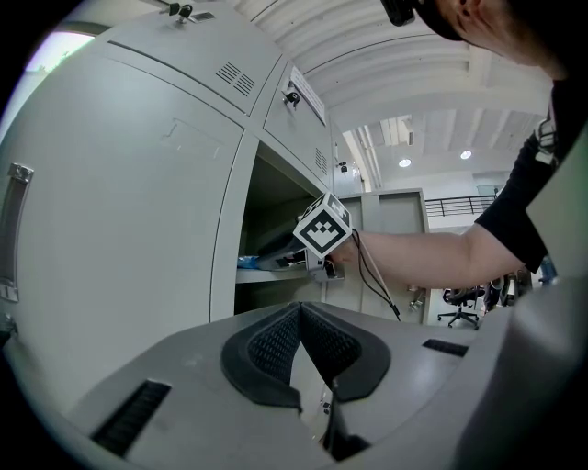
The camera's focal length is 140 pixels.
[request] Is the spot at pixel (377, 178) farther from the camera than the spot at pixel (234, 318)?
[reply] yes
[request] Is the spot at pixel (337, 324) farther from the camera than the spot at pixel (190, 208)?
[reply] no
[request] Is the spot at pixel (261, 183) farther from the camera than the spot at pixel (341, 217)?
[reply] yes
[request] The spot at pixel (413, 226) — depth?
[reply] 0.270 metres
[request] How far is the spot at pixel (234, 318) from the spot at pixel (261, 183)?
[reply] 0.322 metres
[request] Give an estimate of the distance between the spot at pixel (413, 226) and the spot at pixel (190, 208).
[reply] 0.413 metres
